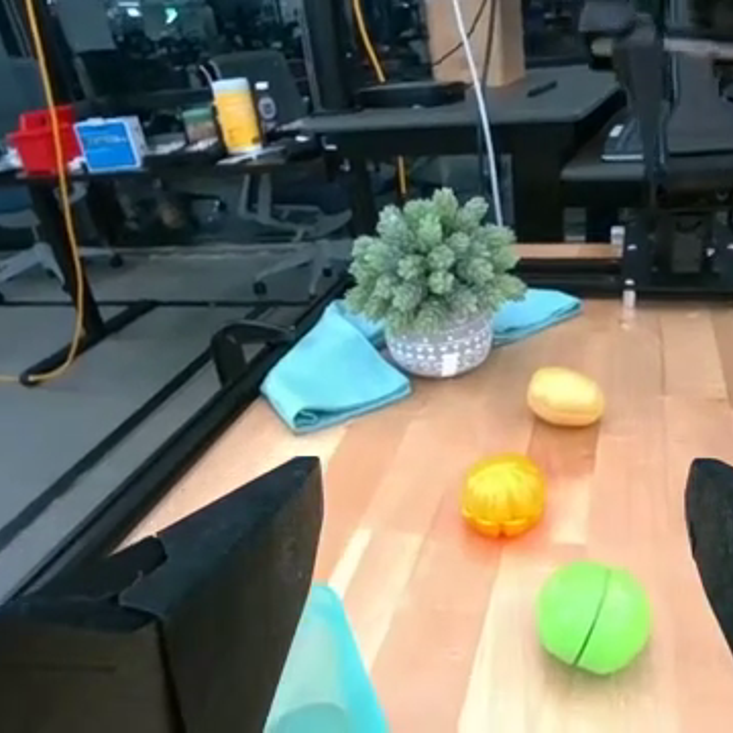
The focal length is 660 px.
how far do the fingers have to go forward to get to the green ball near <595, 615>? approx. 13.8 cm
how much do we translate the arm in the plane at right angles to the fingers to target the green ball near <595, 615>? right 5.4 cm / down 14.3 cm
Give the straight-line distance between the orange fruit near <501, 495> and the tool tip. approx. 27.3 cm
